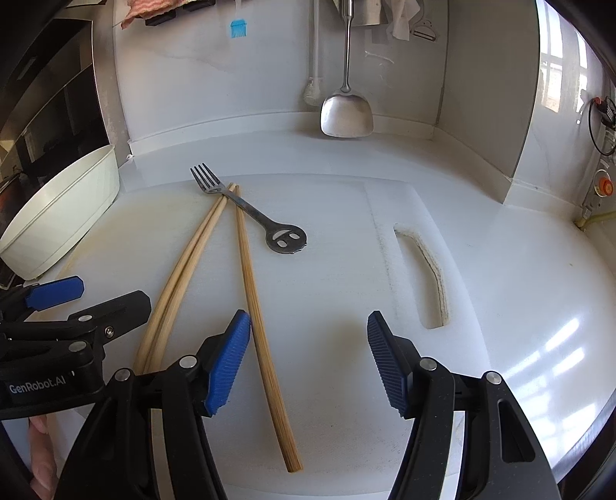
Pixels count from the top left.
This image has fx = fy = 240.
Tell me: pixel (154, 230) or pixel (451, 203), which is nearer the camera? Reply in plain English. Pixel (154, 230) is closer.
How far does the camera sit from pixel (330, 229)? Reply in plain English. 186 millimeters.
Work out how far pixel (420, 272) is from pixel (330, 229). Reply in plain English. Around 77 millimeters, point to point.
i need the depth for pixel (348, 329)
Reply in plain English. Somewhere near 127 millimeters.
Straight-line distance, pixel (397, 161) to pixel (148, 111)? Reply in plain English. roughly 556 millimeters
does pixel (397, 161) sit closer to the lens than pixel (148, 111) does
Reply YES or NO. YES.
For this image, determine the depth of pixel (420, 272). Reply in plain English. Estimated at 158 millimeters.
